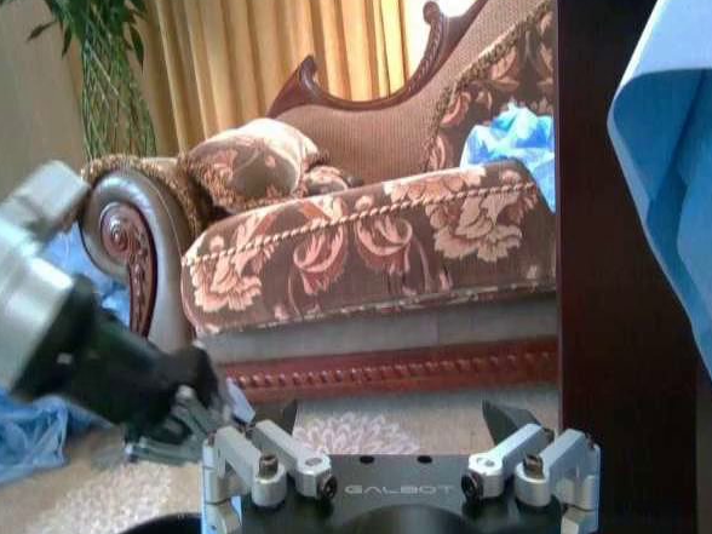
Prompt: Please tell me the depth of point <379, 135> as seen from the camera. Answer in inches. Reply in plain English.
Response: About 68.0 inches.

Prompt: Please tell me the depth of point <375, 425> as seen from the camera. Answer in inches. Reply in plain English.
Response: About 41.4 inches.

Prompt: Please tell me the depth of point <126, 213> as seen from the camera. Answer in inches. Reply in plain English.
Response: About 42.2 inches.

Prompt: Please tell me the depth of point <359, 127> as seen from the camera. Answer in inches. Reply in plain English.
Response: About 69.1 inches.

Prompt: Please tell me the depth of point <279, 162> as seen from the camera. Answer in inches. Reply in plain English.
Response: About 46.7 inches.

